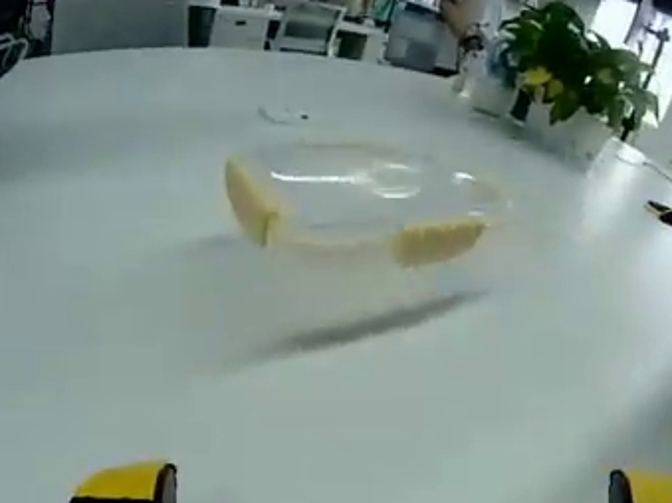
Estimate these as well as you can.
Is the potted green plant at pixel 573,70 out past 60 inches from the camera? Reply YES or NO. NO
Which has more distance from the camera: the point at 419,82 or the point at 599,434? the point at 419,82
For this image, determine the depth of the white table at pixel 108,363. about 7.4 inches
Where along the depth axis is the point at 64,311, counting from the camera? about 8.2 inches
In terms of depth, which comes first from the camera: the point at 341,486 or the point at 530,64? the point at 341,486
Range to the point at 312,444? about 7.0 inches
